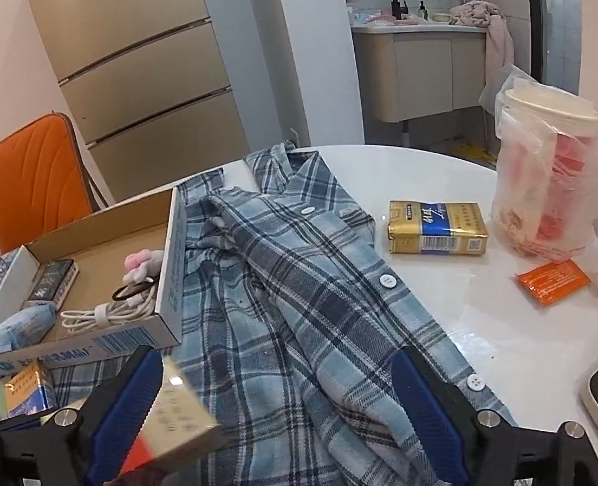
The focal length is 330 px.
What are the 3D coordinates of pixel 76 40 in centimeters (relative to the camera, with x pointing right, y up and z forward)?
(-64.9, 62.2, 69.3)

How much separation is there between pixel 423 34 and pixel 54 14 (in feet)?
4.324

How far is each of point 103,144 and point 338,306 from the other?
1039mm

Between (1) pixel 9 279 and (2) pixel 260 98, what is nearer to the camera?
(1) pixel 9 279

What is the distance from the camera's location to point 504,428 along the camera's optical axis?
2.47 inches

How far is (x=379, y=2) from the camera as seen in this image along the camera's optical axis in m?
1.327

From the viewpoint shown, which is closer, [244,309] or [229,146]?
[244,309]

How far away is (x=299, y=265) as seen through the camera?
0.233 meters

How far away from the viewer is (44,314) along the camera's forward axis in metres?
0.258

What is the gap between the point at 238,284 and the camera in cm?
27.2

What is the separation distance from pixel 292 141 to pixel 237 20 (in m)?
0.647

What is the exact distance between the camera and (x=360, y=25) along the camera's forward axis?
3.713ft

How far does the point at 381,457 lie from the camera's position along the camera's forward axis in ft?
0.465

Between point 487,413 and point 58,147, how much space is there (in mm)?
593

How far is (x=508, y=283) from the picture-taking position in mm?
228

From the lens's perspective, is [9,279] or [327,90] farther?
[327,90]

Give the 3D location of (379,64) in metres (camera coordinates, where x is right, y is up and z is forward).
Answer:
(0.330, 0.709, 1.163)

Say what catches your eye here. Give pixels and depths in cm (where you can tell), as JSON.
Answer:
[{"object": "dark packet", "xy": [53, 278], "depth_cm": 29.1}, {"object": "white cable", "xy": [104, 313]}, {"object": "round white table", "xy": [521, 326], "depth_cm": 19.7}, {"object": "tissue pack", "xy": [23, 326], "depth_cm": 22.2}, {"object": "pink hair tie", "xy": [140, 267]}]
